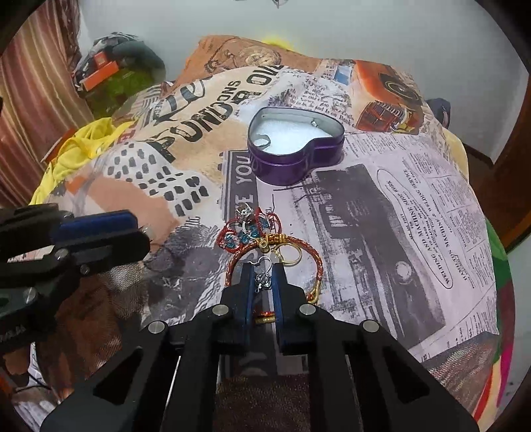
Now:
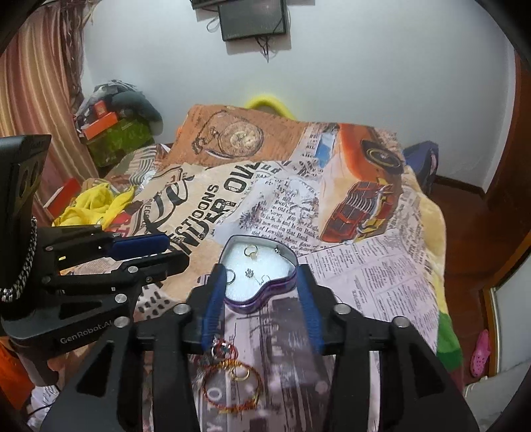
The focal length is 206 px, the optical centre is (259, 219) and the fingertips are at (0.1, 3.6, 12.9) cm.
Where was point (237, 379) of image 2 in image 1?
[284, 264]
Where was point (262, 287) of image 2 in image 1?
[307, 144]
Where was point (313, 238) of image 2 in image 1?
[349, 125]
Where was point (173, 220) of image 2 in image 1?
[188, 109]
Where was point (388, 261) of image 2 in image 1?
[429, 153]
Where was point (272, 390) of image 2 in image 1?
[340, 275]
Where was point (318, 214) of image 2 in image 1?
[351, 105]
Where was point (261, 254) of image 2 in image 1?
[297, 127]
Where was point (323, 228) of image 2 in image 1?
[358, 118]
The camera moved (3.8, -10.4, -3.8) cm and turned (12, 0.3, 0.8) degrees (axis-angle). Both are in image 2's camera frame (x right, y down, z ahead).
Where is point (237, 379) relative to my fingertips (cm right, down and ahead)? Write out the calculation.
Same point in image 1: (284, 264)
Lens distortion: too large to triangulate
Estimated depth ≈ 15.8 cm
Right of the camera ≈ -2.2 cm
Down from the camera ≈ 15.9 cm
From the fingertips = (right, down, depth) − fingertips = (-2.2, 15.9, 15.8) − (0.1, 3.6, 12.9) = (-2.3, 12.3, 2.9) cm
Between the fingers? no
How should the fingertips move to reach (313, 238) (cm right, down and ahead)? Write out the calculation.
Same point in image 1: (349, 125)
Lens distortion: too large to triangulate
Estimated depth ≈ 29.9 cm
Right of the camera ≈ 8.1 cm
Down from the camera ≈ 2.8 cm
From the fingertips = (right, down, depth) − fingertips = (8.1, 2.8, 29.9) − (0.1, 3.6, 12.9) = (8.0, -0.8, 17.0) cm
Between the fingers? no
